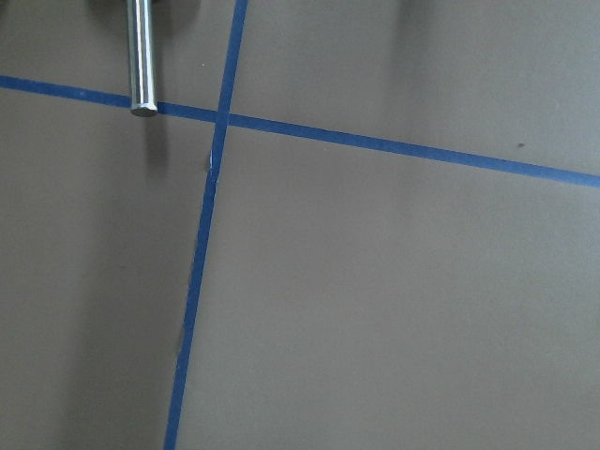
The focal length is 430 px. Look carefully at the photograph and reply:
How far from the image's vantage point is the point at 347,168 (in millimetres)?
372

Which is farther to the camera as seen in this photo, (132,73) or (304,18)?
(304,18)

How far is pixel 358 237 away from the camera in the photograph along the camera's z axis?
0.373 meters

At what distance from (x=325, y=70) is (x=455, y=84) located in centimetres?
11.3

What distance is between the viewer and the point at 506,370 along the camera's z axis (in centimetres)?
38.0

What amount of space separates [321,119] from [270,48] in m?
0.074

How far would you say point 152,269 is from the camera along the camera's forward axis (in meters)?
0.366

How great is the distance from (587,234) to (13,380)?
0.509 meters

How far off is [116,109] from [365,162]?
214 mm

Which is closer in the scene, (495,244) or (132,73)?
(132,73)

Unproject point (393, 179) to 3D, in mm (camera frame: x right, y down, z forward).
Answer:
(79, -38, 374)

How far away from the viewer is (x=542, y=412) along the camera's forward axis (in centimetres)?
38.2

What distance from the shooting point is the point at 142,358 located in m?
0.367

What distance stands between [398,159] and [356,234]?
0.074 meters

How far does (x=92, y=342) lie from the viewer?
36.5 centimetres

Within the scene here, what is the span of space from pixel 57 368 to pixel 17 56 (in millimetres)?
264

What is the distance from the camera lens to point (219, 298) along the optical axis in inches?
14.52

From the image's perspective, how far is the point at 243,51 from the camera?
0.367m

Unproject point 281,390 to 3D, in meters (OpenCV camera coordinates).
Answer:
(-0.017, 0.143, 0.372)

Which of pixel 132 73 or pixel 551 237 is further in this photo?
pixel 551 237

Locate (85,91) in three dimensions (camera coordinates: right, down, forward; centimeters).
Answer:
(-18.0, -11.1, 36.2)
